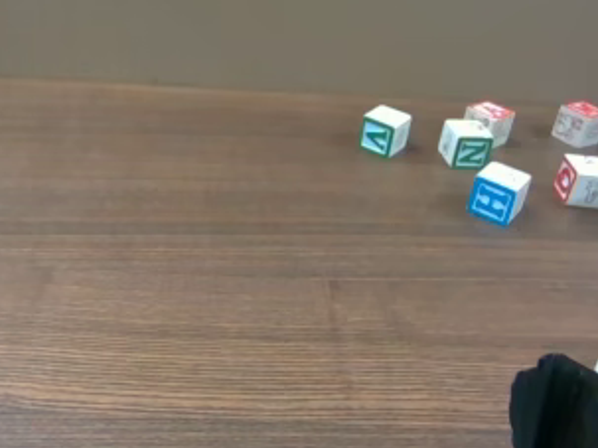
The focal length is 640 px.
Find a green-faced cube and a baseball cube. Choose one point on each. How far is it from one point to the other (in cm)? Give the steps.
Green-faced cube: pixel (464, 145), depth ≈ 50.5 cm
Baseball cube: pixel (587, 180), depth ≈ 46.1 cm
Gap in the image plane ≈ 7.7 cm
Depth gap = 50.5 - 46.1 = 4.4 cm
Straight-line distance = √(gap in the image plane² + depth gap²) = √(7.7² + 4.4²) = 8.9 cm
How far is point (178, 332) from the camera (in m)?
0.340
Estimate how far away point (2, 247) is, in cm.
39.2
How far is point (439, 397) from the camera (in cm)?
31.2
